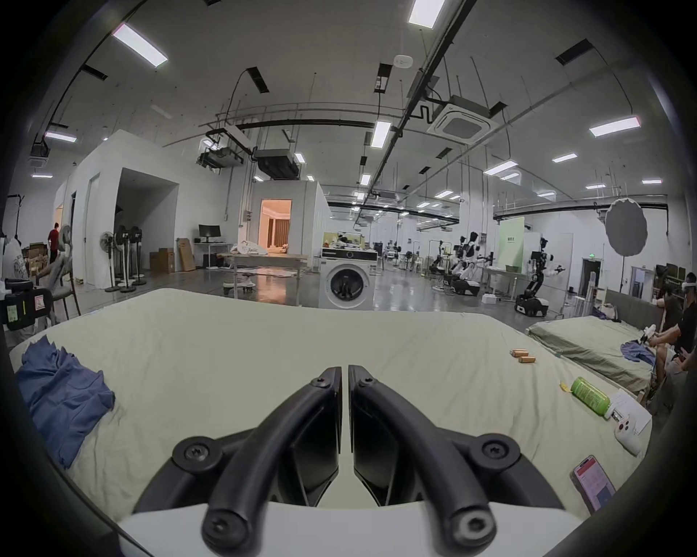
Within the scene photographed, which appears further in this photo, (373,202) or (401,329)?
(373,202)

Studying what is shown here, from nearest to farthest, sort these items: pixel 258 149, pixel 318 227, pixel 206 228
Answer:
pixel 206 228 → pixel 258 149 → pixel 318 227

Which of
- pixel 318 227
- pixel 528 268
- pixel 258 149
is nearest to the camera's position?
pixel 528 268

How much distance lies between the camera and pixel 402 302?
3532 millimetres

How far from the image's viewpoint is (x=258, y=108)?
177.93 inches

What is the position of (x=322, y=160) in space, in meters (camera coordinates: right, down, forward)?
(-1.170, -5.339, 8.251)

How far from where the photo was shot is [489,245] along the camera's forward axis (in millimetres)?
6065

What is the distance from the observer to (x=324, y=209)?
307.78 inches

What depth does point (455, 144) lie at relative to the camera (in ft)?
19.692

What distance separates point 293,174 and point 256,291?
455.8 cm

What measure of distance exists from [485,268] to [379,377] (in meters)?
5.136

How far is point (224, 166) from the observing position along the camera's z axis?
205.41 inches

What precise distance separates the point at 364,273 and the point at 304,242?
5.079m

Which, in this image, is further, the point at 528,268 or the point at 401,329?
the point at 528,268

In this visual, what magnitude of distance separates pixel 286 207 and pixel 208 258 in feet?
10.728

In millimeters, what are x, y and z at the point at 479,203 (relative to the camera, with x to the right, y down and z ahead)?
(4534, -2633, 5916)

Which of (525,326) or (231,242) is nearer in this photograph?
(525,326)

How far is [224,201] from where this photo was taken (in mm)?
5656

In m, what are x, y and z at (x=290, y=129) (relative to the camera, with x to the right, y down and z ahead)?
(-2.176, -5.560, 6.139)

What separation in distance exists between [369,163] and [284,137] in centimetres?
396.3

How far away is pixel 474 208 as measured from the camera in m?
5.972

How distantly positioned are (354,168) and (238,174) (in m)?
5.101

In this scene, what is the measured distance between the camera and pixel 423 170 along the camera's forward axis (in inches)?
325.65
